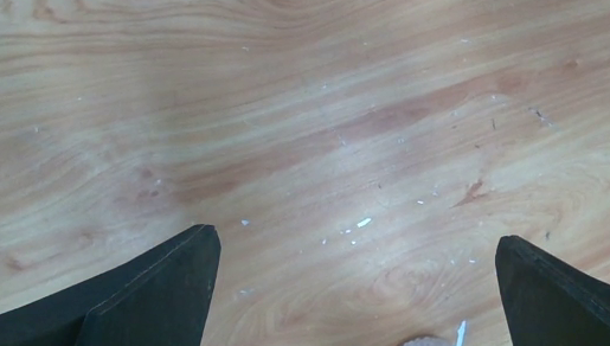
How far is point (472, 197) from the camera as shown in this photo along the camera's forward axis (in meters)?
0.32

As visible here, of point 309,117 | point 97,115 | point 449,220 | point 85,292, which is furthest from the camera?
point 449,220

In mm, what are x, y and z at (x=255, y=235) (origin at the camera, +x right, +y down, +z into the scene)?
(-27, 35, 294)

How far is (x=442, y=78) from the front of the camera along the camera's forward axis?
30.9 cm

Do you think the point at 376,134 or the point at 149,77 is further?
the point at 376,134

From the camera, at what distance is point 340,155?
11.82 inches

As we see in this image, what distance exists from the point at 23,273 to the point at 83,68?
0.356 ft

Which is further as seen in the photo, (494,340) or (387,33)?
(494,340)

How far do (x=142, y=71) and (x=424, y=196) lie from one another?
17.6 cm

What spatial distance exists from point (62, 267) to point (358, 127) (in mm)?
176

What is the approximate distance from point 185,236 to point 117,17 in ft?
0.58

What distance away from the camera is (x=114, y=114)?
0.28 meters

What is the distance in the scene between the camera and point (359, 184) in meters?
0.30

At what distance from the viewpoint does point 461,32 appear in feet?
1.01

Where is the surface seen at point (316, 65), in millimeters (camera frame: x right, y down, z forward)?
(8, -61, 294)

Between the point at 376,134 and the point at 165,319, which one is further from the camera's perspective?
the point at 376,134

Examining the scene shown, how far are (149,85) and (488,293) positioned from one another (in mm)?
243

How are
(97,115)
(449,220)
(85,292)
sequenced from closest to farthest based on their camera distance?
(85,292) → (97,115) → (449,220)

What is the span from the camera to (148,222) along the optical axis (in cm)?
28.3

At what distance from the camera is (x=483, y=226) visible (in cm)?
32.2

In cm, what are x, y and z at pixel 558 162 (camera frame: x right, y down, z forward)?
(17.2, -0.7, 33.0)

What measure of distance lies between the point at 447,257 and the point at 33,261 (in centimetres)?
23.3

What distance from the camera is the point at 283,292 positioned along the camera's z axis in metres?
0.30
